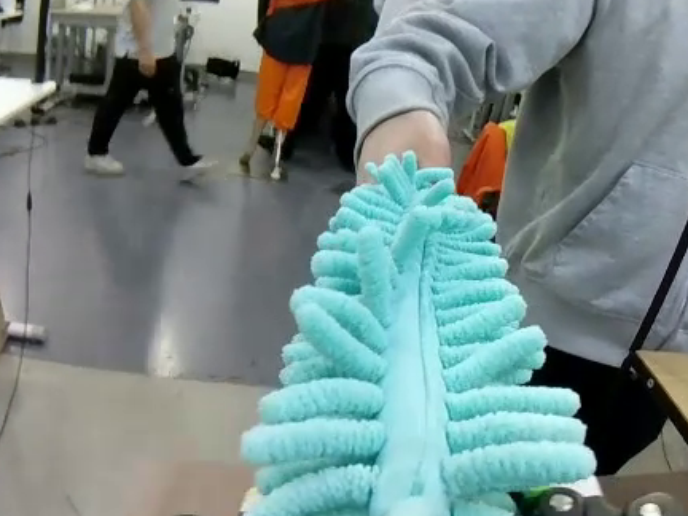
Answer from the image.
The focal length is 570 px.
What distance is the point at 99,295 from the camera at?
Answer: Roughly 231.3cm
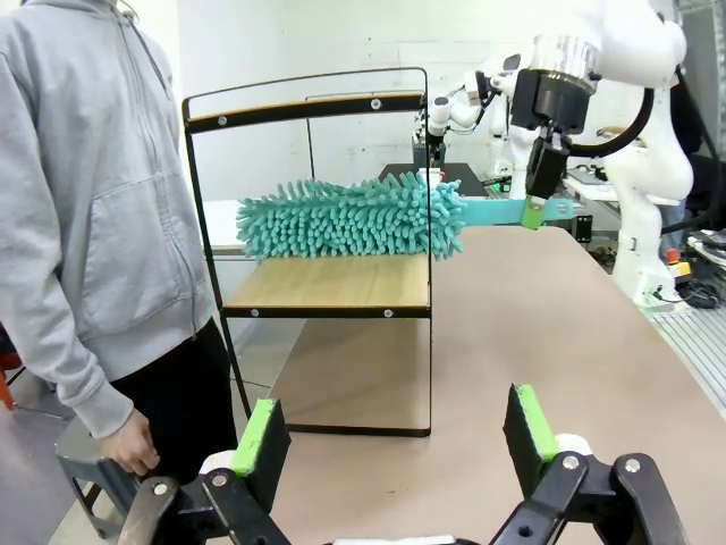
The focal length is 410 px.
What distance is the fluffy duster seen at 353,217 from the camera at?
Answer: Roughly 42.7cm
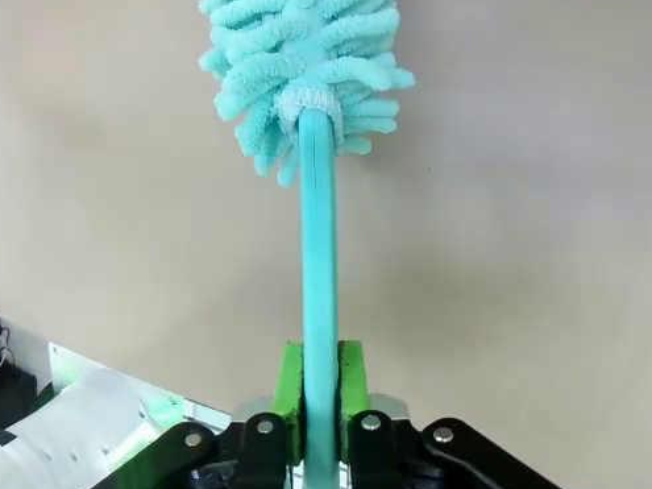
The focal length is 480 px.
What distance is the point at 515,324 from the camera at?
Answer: Roughly 27.3cm
